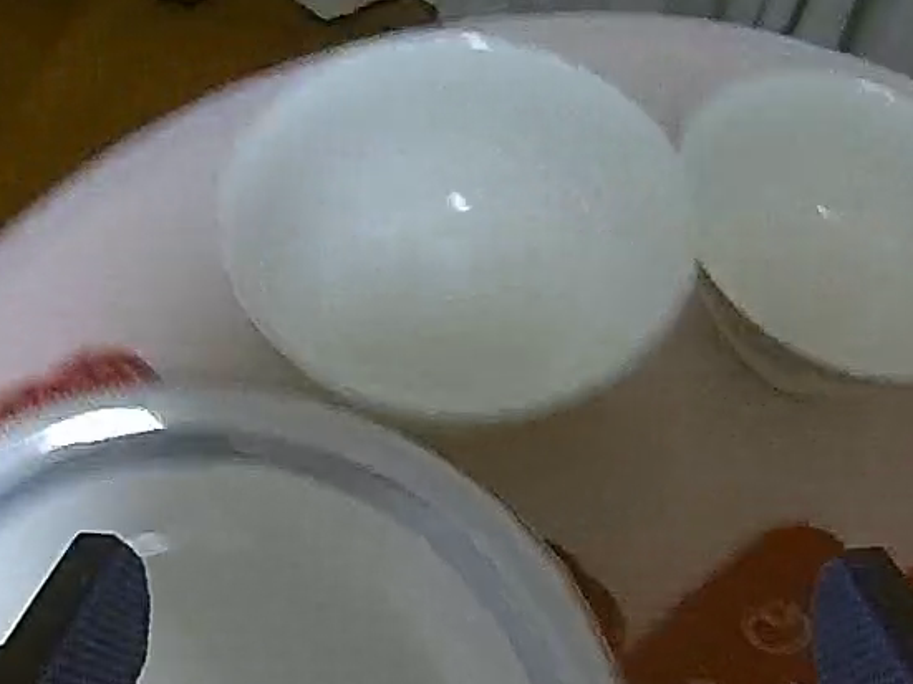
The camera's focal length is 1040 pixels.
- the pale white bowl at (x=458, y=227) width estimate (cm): 14.1
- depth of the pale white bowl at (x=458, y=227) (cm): 34.7
